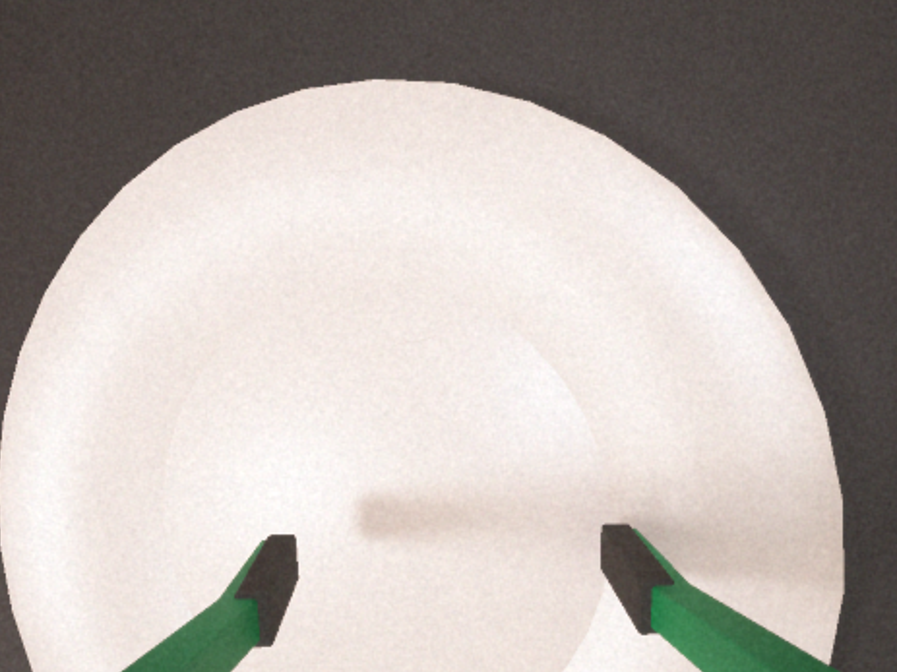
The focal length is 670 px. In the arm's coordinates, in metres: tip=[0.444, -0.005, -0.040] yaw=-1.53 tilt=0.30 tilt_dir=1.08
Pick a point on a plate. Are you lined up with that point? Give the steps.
Plate: at (434, 498)
Where the gripper would land: (461, 536)
Offset right in the image ≈ -0.007 m
Offset up in the image ≈ 0.010 m
Image right, in the arm's axes = (cos(yaw), sin(yaw)) = (cos(-1.53), sin(-1.53)) = (0.041, -0.999)
Image up, in the arm's axes = (-sin(yaw), cos(yaw)) = (0.999, 0.041)
Move = offset right × image right + offset up × image up = -0.007 × (0.041, -0.999) + 0.010 × (0.999, 0.041) = (0.010, 0.007) m
New position = tip + move = (0.444, -0.005) + (0.010, 0.007) = (0.454, 0.002) m
Distance to move = √(0.010² + 0.007²) = 0.012 m
Lined up (within 0.02 m)? 0.012 < 0.02, so yes
